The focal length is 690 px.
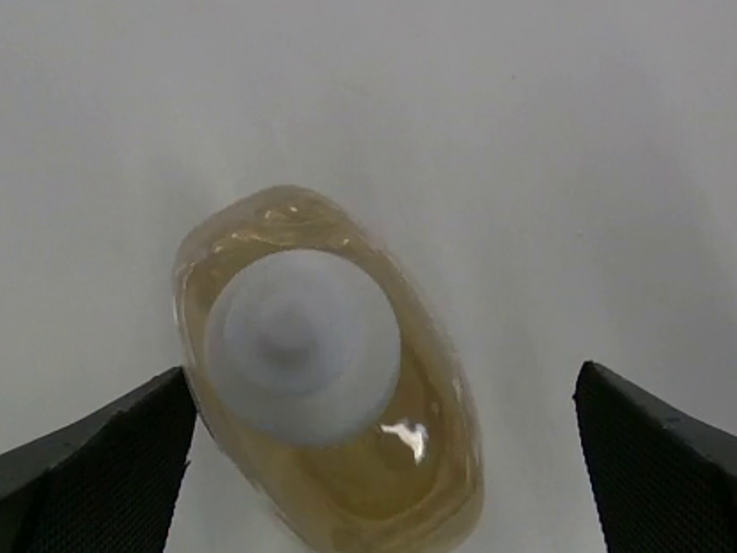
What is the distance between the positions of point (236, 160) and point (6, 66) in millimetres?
119

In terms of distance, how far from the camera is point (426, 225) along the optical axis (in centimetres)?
30.0

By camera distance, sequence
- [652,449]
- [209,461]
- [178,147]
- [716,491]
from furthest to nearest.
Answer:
[178,147] > [209,461] > [652,449] > [716,491]

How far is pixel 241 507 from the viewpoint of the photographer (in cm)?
27.3

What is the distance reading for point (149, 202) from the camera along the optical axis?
30.6cm

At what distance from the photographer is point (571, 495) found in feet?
0.89

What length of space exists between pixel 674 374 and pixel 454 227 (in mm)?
110

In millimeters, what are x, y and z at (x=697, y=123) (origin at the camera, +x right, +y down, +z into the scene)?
(149, -69, 309)

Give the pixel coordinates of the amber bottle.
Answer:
(351, 482)

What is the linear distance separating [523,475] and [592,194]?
125mm

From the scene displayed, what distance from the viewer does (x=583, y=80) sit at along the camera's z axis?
316 millimetres

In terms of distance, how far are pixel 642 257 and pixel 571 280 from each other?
0.108 ft

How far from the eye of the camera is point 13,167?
31.3 centimetres

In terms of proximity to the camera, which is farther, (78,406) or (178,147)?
(178,147)

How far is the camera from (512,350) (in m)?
0.28

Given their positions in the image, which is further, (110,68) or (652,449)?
(110,68)

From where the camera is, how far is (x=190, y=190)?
12.10 inches

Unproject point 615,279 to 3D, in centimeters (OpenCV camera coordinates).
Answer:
(10.6, 0.1, 29.2)
